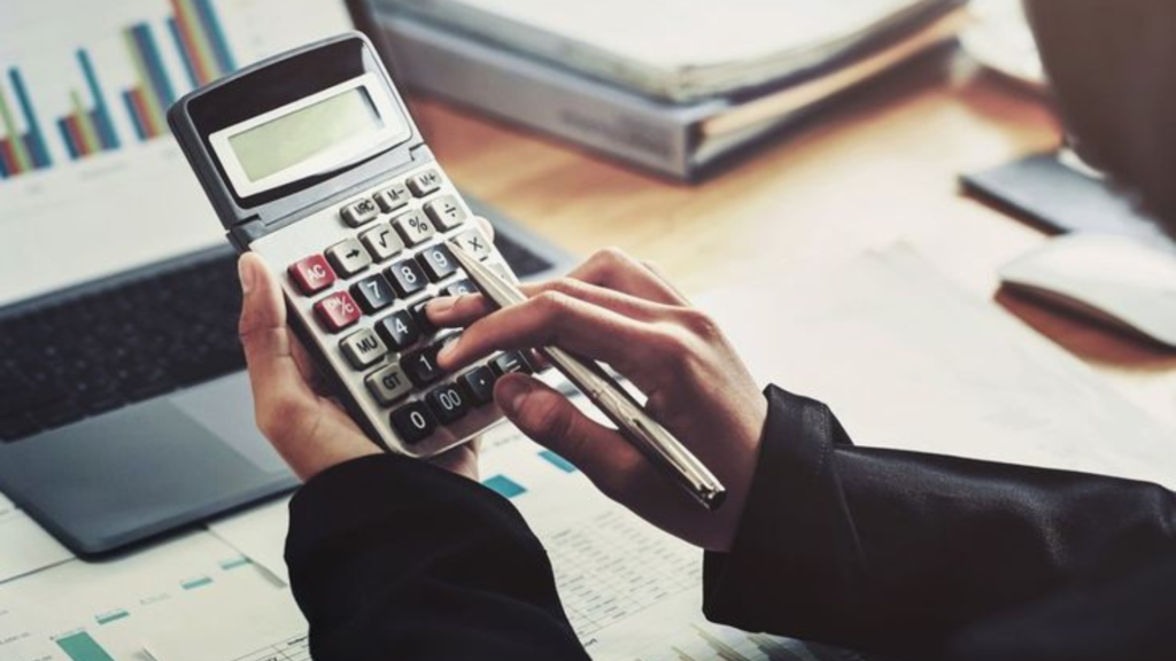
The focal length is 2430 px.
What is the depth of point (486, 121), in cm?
135.8
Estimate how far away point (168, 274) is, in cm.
116.9
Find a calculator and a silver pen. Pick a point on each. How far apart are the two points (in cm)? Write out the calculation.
Calculator: at (348, 231), depth ≈ 94.6 cm
Silver pen: at (606, 396), depth ≈ 87.7 cm
Offset in the image plane ≈ 11.8 cm
Depth offset = 94.6 − 87.7 = 6.9 cm
Total distance = √(offset in the image plane² + depth offset²) = √(11.8² + 6.9²) = 13.7 cm
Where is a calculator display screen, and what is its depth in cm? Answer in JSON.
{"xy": [311, 137], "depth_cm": 96.0}
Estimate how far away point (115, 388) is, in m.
1.067
